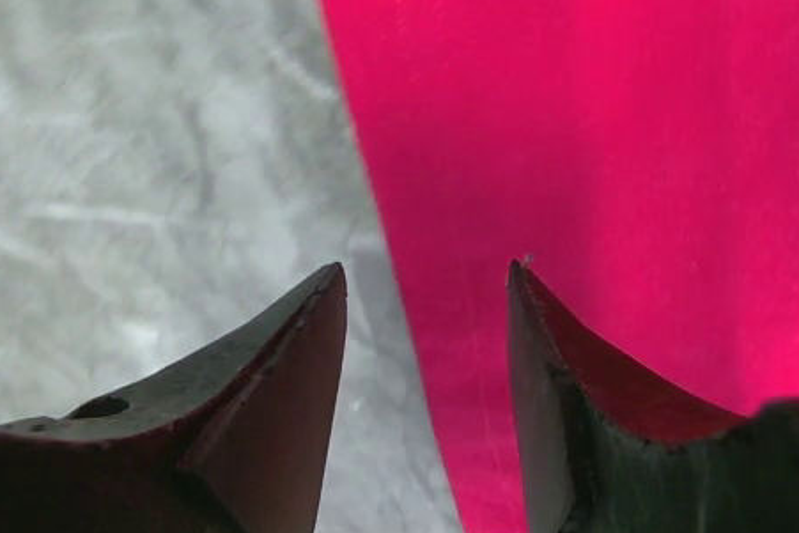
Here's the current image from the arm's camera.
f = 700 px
Q1. Is the gripper going to be short of the cloth seen at [665, 22] even after moving 6.8 cm in the direction it points?
A1. nope

Q2. Does the cloth seen at [665, 22] lie on the left-hand or right-hand side of the gripper?
A2. The answer is right.

